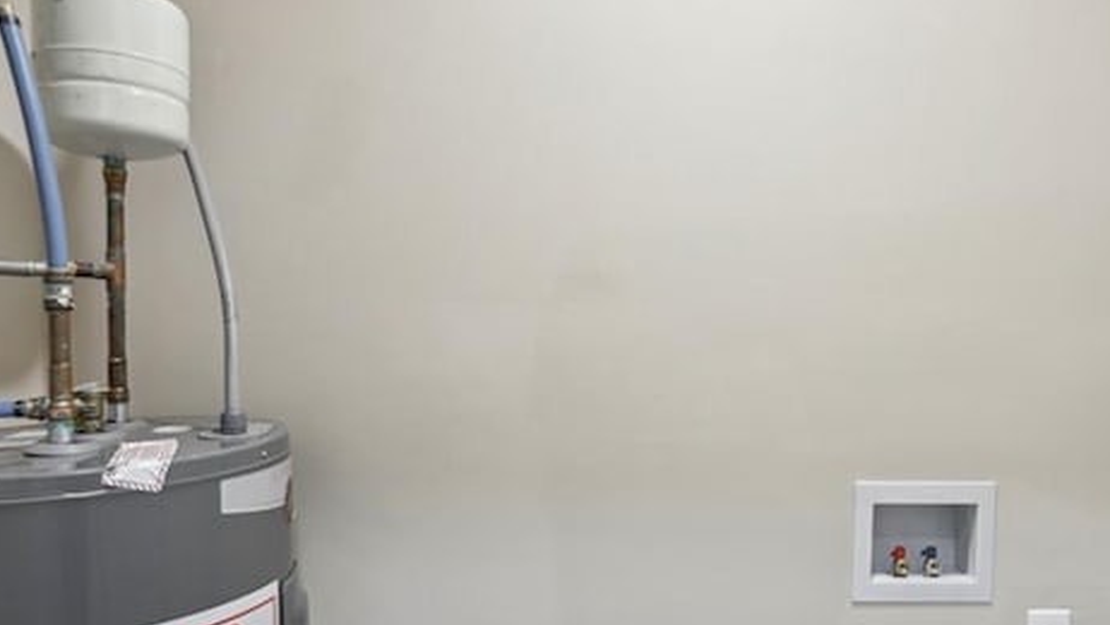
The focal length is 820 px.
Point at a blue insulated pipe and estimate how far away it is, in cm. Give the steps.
Location: (37, 140)
Endpoints: (8, 15), (63, 265)
Size in the image = √((63 - 8)² + (265 - 15)²) = 256 px
Physical size ≈ 30.4 cm
Depth = focal length × physical size / size in the image = 820 × 30.4 / 256 = 97.4 cm
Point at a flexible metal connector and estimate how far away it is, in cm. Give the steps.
Location: (224, 299)
Endpoints: (191, 145), (241, 433)
Size in the image = √((241 - 191)² + (433 - 145)²) = 292 px
Physical size ≈ 39.8 cm
Depth = focal length × physical size / size in the image = 820 × 39.8 / 292 = 111.8 cm
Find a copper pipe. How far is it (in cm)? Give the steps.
Location: (116, 289)
Endpoints: (114, 157), (116, 421)
Size in the image = √((116 - 114)² + (421 - 157)²) = 264 px
Physical size ≈ 37.4 cm
Depth = focal length × physical size / size in the image = 820 × 37.4 / 264 = 116.2 cm
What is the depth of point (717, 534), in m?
1.316
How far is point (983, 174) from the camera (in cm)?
130.6
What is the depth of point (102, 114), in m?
1.011
